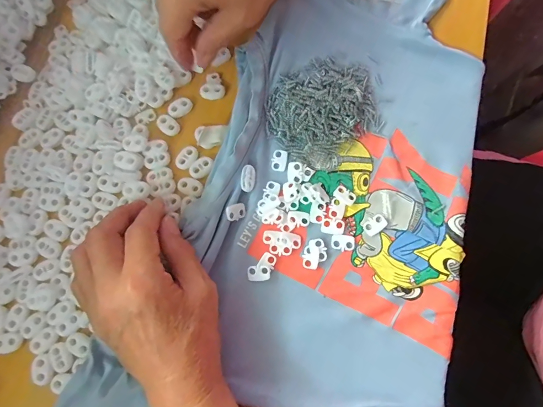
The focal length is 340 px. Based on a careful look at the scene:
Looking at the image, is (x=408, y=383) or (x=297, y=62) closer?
(x=408, y=383)

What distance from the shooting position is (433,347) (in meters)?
0.257

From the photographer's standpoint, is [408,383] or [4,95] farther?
[4,95]

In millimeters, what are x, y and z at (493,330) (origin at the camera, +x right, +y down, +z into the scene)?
(288, 164, 437)

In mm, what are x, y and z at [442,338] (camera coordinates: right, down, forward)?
(131, 104, 258)

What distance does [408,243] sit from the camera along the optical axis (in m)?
0.274

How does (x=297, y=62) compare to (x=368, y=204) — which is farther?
(x=297, y=62)

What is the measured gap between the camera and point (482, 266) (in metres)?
0.448

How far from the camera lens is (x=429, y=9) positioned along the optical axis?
31.6cm

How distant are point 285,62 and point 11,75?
0.828 feet

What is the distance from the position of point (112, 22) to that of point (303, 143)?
0.214 m

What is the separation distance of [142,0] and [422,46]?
0.884 feet

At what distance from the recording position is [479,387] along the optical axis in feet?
1.383

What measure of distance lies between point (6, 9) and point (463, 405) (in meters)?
0.653

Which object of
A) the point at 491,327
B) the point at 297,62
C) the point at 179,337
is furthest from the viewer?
the point at 491,327

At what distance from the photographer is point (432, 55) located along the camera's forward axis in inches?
12.09

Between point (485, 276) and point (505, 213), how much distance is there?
88mm

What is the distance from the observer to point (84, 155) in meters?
0.299

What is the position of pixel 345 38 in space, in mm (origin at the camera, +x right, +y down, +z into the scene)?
(70, -156, 317)

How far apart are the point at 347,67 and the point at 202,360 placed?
0.269 meters

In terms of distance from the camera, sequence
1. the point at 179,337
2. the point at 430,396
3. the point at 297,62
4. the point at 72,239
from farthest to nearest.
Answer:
the point at 297,62 > the point at 72,239 > the point at 430,396 > the point at 179,337

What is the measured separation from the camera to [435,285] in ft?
0.872

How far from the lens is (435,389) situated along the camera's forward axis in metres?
0.251
